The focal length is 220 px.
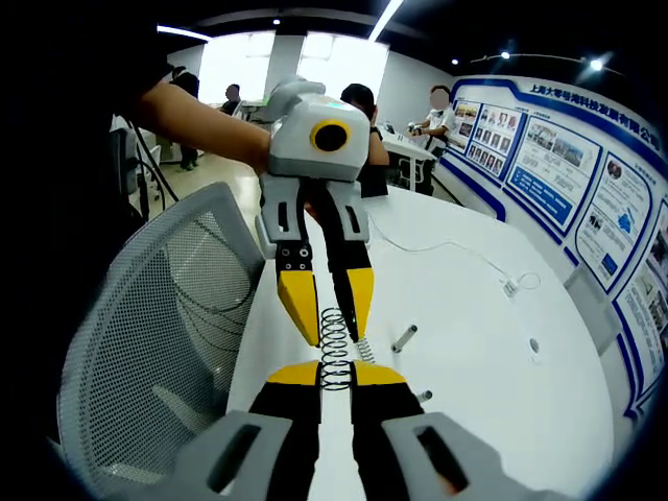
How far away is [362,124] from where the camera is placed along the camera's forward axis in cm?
13.3

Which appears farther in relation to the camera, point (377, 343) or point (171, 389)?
point (377, 343)

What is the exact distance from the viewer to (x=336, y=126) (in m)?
0.129

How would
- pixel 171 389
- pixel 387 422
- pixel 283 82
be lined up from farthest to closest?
pixel 171 389 → pixel 283 82 → pixel 387 422

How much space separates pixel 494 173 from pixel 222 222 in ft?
11.068

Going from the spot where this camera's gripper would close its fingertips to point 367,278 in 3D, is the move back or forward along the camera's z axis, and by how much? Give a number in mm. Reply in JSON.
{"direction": "forward", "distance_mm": 27}

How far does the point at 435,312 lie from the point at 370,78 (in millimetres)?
4692

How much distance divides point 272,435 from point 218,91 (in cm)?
543.1

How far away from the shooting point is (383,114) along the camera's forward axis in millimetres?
3727

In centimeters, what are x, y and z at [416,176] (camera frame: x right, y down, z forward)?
(93.9, -97.0, 237.5)

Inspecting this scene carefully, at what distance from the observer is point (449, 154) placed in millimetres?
3579

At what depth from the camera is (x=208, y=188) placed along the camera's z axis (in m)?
0.266

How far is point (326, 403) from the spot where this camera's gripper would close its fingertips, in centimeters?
14.8

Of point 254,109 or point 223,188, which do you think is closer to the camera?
point 223,188

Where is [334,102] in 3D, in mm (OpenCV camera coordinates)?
(-3, -114, 132)

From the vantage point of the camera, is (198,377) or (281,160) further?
(198,377)

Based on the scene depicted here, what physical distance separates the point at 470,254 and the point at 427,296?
0.928ft

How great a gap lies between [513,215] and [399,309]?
2744 millimetres

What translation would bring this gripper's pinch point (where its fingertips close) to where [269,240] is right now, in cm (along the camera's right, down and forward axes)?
(-5.0, -7.4, 1.7)

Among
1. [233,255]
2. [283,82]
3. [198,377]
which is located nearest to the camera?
[283,82]

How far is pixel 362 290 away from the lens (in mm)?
148

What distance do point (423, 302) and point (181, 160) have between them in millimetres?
3743

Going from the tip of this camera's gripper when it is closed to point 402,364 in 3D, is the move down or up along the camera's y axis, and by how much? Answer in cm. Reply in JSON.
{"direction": "down", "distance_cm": 9.0}

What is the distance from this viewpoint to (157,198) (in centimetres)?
180.6

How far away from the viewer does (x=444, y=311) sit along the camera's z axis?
373mm

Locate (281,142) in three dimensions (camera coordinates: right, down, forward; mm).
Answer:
(-40, -81, 135)

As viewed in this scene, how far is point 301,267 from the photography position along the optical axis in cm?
14.2
